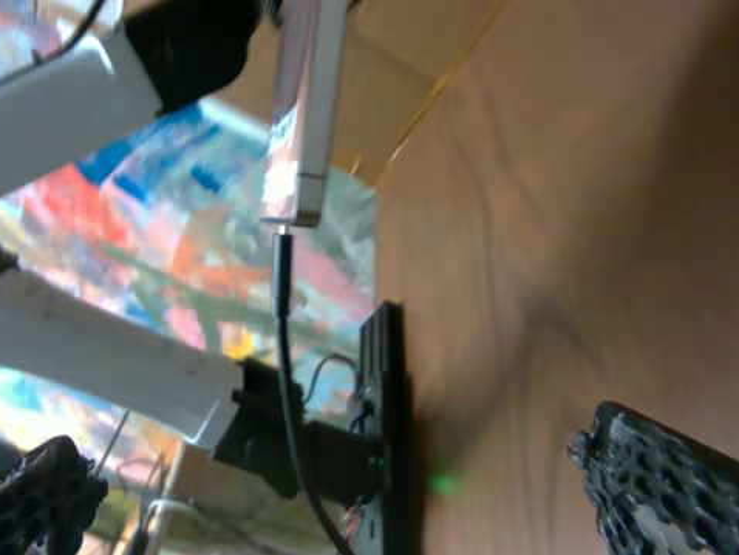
move needed by the fingertips to reach the phone, gripper frame
Left: 0.002 m, up: 0.076 m and forward: 0.092 m.
